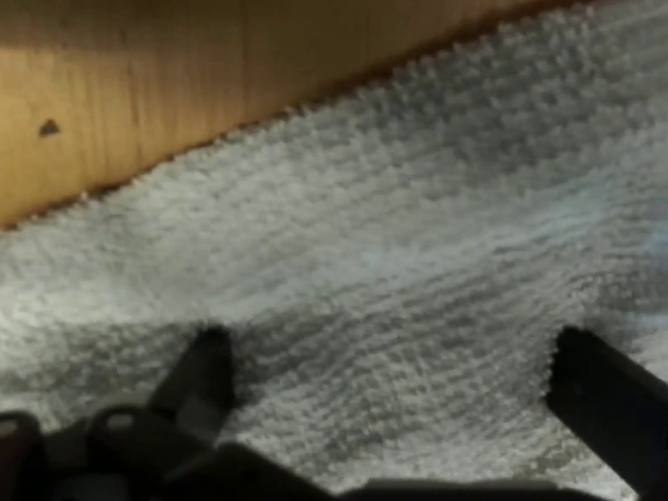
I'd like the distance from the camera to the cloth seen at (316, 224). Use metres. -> 0.143m.
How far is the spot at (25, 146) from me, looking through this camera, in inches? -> 5.4in.
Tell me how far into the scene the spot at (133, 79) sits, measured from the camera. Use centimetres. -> 13.5cm.
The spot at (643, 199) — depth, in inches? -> 6.0in.
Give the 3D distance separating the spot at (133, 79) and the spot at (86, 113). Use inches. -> 0.5in.
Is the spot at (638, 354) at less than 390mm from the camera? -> Yes.
